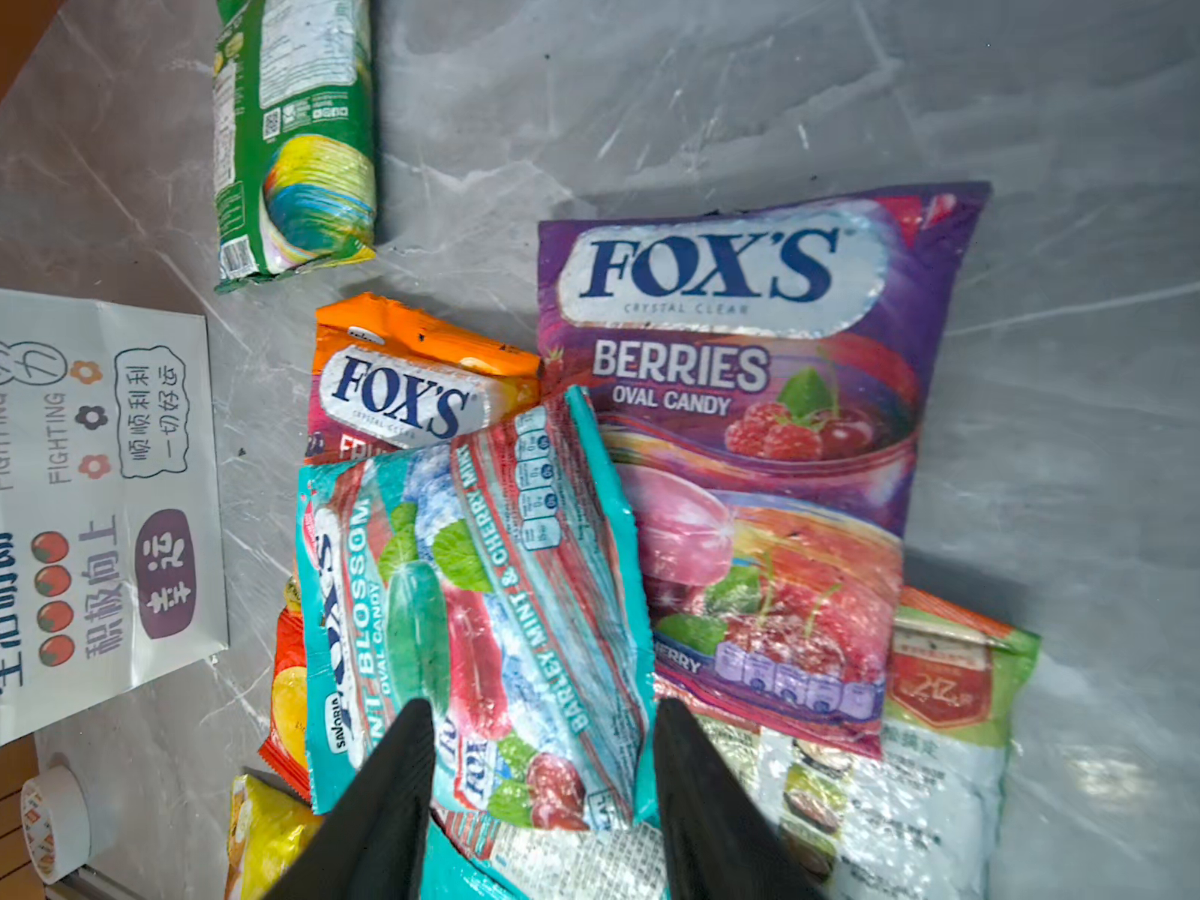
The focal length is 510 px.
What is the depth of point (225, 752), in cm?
35.3
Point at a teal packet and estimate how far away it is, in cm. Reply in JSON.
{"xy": [471, 586], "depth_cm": 16.0}
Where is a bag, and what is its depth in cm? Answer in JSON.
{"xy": [746, 335], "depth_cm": 14.2}
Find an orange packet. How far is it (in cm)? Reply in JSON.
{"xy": [416, 379], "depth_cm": 21.8}
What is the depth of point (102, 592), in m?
0.267
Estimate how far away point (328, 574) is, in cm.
20.9
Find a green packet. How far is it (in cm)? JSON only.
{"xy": [296, 201], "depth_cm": 23.8}
